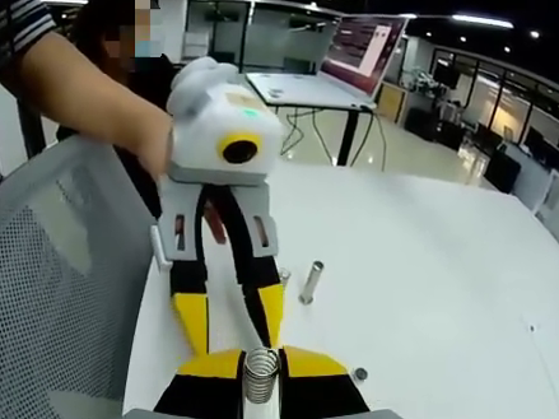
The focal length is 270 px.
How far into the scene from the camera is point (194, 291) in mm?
157

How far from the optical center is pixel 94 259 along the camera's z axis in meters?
0.23

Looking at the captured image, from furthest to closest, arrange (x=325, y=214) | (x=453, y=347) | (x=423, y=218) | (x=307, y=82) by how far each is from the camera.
1. (x=307, y=82)
2. (x=423, y=218)
3. (x=325, y=214)
4. (x=453, y=347)

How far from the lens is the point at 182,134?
15.5cm

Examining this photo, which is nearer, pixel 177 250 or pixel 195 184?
pixel 177 250

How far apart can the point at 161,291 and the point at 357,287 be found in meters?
0.23

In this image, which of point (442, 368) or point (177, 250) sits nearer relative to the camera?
point (177, 250)

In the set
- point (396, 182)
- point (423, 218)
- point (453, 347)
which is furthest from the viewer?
point (396, 182)

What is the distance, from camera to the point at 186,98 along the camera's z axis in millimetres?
150

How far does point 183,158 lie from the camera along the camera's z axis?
159 millimetres

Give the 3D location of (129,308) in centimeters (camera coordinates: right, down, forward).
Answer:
(-16.6, 10.9, 25.2)

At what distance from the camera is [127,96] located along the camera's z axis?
207mm

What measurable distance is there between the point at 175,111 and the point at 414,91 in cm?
506.5

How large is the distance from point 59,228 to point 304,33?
5.52 meters

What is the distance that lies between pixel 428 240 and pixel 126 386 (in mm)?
489

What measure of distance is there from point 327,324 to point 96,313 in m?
0.24

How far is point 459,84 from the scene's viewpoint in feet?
12.34

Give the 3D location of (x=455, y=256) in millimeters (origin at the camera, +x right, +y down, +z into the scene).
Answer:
(316, 75, 403)

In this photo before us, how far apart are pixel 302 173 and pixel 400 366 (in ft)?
1.35

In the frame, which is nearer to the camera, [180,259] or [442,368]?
[180,259]

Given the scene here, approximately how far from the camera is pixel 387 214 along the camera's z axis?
47.5 centimetres

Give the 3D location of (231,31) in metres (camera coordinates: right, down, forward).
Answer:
(-0.806, -3.393, 4.236)

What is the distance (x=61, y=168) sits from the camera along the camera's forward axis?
8.07 inches
